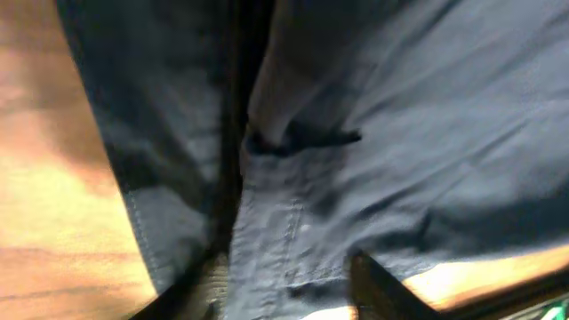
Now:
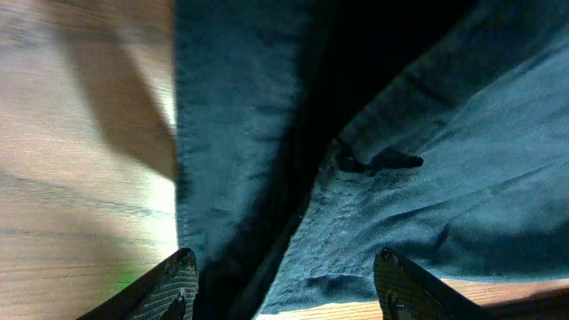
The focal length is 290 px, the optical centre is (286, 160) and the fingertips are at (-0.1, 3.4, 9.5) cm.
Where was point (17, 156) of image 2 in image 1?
out of view
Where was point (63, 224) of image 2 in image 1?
[46, 283]
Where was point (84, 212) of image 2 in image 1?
[63, 269]
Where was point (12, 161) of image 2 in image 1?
out of view
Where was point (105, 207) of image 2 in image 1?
[80, 260]
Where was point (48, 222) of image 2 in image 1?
[31, 284]
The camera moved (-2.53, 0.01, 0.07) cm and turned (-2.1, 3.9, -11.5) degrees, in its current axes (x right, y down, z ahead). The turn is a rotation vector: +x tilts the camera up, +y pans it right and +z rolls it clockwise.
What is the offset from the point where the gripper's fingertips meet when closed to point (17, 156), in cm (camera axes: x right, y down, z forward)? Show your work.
Match in image 1: out of view, so can't triangulate
Depth ≈ 8.4 cm
Right of the camera ≈ -8.0 cm
Down from the camera ≈ -0.1 cm
Offset = (right, down, depth) − fingertips = (-8.0, -0.1, 8.4) − (-0.1, 3.4, 9.5) = (-7.9, -3.5, -1.1) cm
Between the fingers? no
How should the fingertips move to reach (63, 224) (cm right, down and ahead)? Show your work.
Match in image 1: (46, 283)
Lens distortion: small
Corrected for the turn = (46, 283) rotated by (2.1, -3.9, 11.5) degrees = (-6, 224)
Shift in x = -6 − 63 = -69 px
Pixels from centre = -6 − 286 = -292 px
Depth = (focal length × move right − pixels from centre × move ahead) / shift = (290 × (-2.53) − (-292) × 0.07) / (-69) = (-733.7 − (-20.44)) / (-69) = -713.26 / (-69) = 10.3 cm
Right of the camera = (x − centre x) × depth / focal length = (63 − 286) × 10.3 / 290 = -7.9 cm
Down from the camera = (y − centre y) × depth / focal length = (224 − 160) × 10.3 / 290 = 2.3 cm
Offset = (right, down, depth) − fingertips = (-7.9, 2.3, 10.3) − (-0.1, 3.4, 9.5) = (-7.8, -1.1, 0.8) cm
Between the fingers? no
